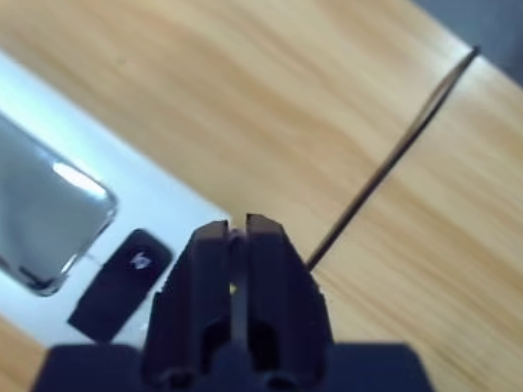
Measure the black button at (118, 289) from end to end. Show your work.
True size ≈ 4.6 cm
Endpoints: (86, 334), (155, 238)
Size in pixels = sqrt((155 - 86)^2 + (334 - 238)^2) = 118 px
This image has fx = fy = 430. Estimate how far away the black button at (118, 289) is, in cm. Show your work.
Distance from the camera = focal length * true size / size in pixels = 430 * 4.6 / 118 = 16.8 cm
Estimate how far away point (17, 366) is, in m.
0.369
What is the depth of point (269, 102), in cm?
40.3
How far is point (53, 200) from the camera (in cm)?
17.0
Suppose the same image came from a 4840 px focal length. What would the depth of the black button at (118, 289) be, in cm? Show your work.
Distance from the camera = focal length * true size / size in pixels = 4840 * 4.6 / 118 = 188.7 cm
